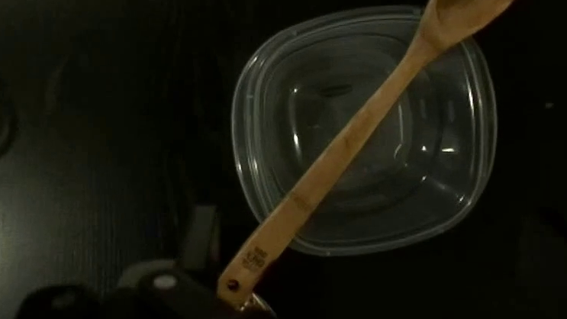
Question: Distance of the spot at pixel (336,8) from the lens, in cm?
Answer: 43.3 centimeters

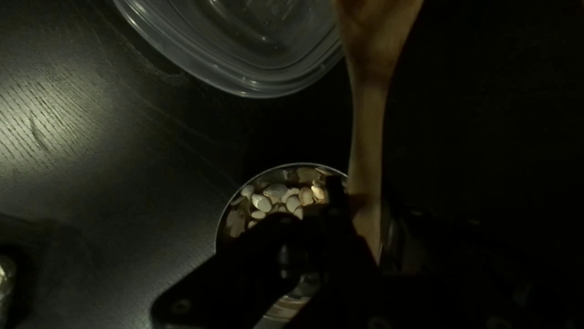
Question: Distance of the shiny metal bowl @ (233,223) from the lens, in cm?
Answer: 25.0 centimeters

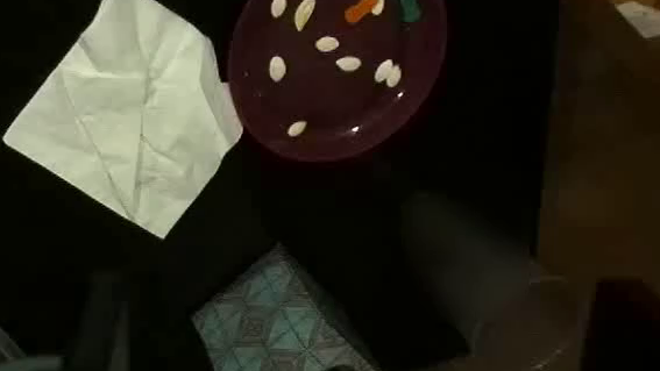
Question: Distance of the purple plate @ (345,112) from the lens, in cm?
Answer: 74.0 centimeters

